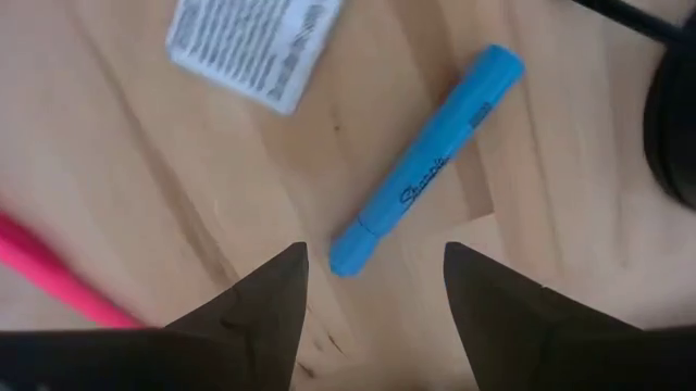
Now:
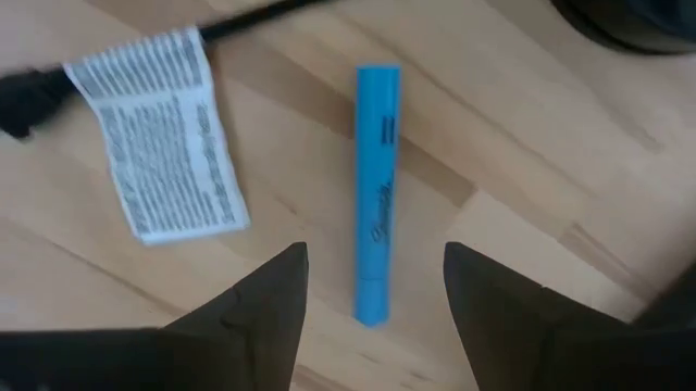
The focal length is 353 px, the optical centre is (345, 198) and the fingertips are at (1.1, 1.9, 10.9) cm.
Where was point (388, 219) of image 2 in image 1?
[420, 190]
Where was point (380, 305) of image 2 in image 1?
[359, 260]
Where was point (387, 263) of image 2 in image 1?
[392, 226]
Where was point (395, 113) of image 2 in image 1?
[494, 104]
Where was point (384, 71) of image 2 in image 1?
[511, 62]
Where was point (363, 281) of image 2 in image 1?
[360, 228]
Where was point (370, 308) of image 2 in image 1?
[349, 259]
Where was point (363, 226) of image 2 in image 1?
[396, 180]
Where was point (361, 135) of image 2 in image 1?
[453, 105]
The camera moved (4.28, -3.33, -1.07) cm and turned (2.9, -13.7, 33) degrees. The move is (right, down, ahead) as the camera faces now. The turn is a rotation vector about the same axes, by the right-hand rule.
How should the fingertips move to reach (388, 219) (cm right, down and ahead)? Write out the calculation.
In image 1: (420, 190)
Lens distortion: small
Corrected for the turn = (420, 190) rotated by (-2.9, 13.7, -33) degrees = (496, 139)
Shift in x = 496 - 388 = 108 px
Pixels from centre = 496 - 345 = 151 px
Depth = (focal length × move right - pixels from centre × move ahead) / shift = (353 × 4.28 - 151 × (-1.07)) / 108 = (1510.84 - (-161.57)) / 108 = 1672.41 / 108 = 15.5 cm
Right of the camera = (x - centre x) × depth / focal length = (388 - 345) × 15.5 / 353 = 1.9 cm
Down from the camera = (y - centre y) × depth / focal length = (219 - 198) × 15.5 / 353 = 0.9 cm
Offset = (right, down, depth) - fingertips = (1.9, 0.9, 15.5) - (1.1, 1.9, 10.9) = (0.8, -1.0, 4.6) cm
Would the fingertips close on that exact spot? no
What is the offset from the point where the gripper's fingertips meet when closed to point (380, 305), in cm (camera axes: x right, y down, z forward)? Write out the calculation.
In image 1: (359, 260)
Lens distortion: small
Corrected for the turn = (359, 260) rotated by (-2.9, 13.7, -33) degrees = (481, 238)
Shift in x = 481 - 380 = 101 px
Pixels from centre = 481 - 345 = 136 px
Depth = (focal length × move right - pixels from centre × move ahead) / shift = (353 × 4.28 - 136 × (-1.07)) / 101 = (1510.84 - (-145.52)) / 101 = 1656.36 / 101 = 16.4 cm
Right of the camera = (x - centre x) × depth / focal length = (380 - 345) × 16.4 / 353 = 1.6 cm
Down from the camera = (y - centre y) × depth / focal length = (305 - 198) × 16.4 / 353 = 5.0 cm
Offset = (right, down, depth) - fingertips = (1.6, 5.0, 16.4) - (1.1, 1.9, 10.9) = (0.5, 3.1, 5.5) cm
Would the fingertips close on that exact spot? no
